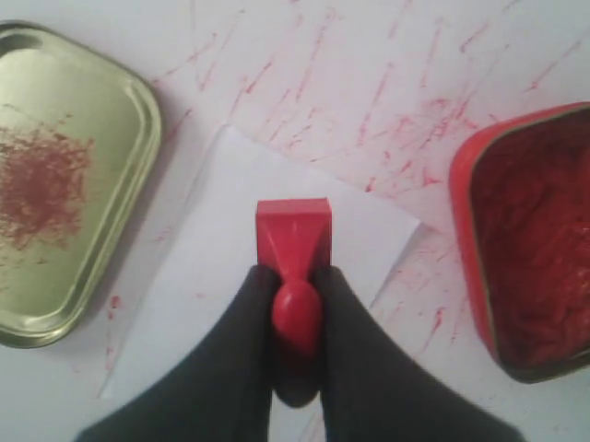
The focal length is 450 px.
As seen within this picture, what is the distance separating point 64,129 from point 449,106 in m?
0.172

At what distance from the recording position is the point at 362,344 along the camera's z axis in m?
0.080

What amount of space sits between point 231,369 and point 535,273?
20.1 cm

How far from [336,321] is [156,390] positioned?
0.116 ft

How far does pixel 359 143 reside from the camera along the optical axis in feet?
0.696

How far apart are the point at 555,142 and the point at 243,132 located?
14.0cm

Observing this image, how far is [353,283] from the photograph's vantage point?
225 mm

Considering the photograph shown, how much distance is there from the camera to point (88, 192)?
0.666 ft

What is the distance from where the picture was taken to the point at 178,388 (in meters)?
0.068

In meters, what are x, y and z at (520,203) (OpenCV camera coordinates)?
(0.107, 0.001, 0.217)

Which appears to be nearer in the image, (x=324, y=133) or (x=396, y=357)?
(x=396, y=357)

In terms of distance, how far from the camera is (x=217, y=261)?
8.52 inches

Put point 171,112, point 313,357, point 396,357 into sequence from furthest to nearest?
point 171,112, point 313,357, point 396,357

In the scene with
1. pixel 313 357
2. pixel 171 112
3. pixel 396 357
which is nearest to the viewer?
pixel 396 357

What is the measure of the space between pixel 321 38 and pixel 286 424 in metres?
0.191

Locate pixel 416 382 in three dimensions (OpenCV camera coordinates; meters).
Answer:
(0.019, 0.028, 0.069)

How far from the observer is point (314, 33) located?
20.1 centimetres

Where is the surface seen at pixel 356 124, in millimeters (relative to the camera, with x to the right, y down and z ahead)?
(29, -35, 210)

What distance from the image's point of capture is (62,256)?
0.681 feet

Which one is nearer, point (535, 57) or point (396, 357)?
point (396, 357)

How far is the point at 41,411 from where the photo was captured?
0.730 ft

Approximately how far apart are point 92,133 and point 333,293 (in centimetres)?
14.7

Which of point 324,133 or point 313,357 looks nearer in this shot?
point 313,357
